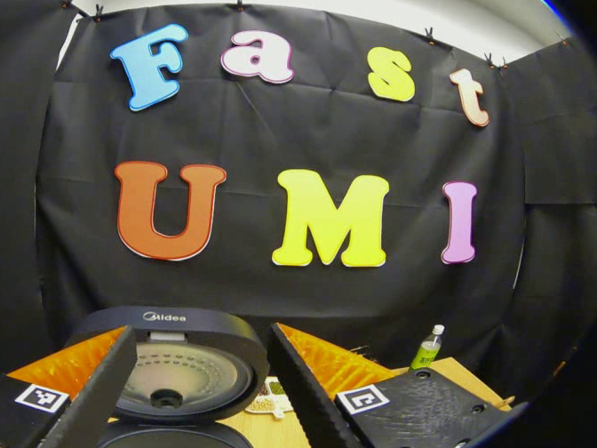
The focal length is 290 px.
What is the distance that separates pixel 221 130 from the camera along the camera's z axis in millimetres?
683

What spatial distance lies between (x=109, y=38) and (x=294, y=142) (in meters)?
0.811

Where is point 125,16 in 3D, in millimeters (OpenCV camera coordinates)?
(-568, -899, 635)

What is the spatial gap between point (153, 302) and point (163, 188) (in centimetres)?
33.6

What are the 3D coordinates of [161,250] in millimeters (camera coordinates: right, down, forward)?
(-331, 78, 632)

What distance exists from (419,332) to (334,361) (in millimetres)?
843

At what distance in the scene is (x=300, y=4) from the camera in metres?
0.745

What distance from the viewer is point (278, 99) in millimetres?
708

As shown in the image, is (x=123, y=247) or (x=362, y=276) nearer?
(x=123, y=247)

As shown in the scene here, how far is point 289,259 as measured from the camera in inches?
27.60

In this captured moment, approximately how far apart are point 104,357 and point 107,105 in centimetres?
85.8

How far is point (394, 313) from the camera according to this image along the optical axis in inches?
30.04

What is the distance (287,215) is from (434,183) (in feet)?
1.528

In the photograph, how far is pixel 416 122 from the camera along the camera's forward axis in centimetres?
77.3

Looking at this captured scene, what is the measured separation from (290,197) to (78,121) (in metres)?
0.682

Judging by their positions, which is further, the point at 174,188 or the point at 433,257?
the point at 433,257

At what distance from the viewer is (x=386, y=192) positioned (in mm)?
762

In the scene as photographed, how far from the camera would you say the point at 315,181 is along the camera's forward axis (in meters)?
0.723

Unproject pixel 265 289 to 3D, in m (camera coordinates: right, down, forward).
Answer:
(-0.076, 0.184, 0.686)

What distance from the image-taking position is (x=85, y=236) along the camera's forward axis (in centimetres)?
58.4

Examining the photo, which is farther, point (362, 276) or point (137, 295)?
point (362, 276)
